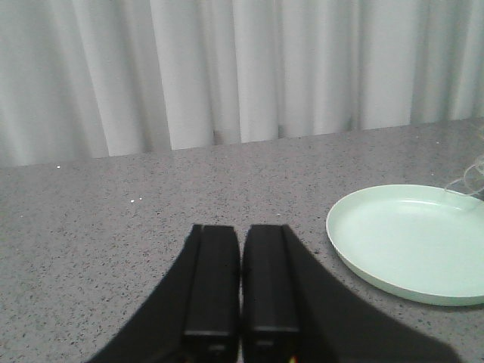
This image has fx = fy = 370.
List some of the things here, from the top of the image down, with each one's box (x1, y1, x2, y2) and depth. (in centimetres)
white curtain: [0, 0, 484, 166]; 66.6 cm
light green plate: [327, 185, 484, 306]; 37.7 cm

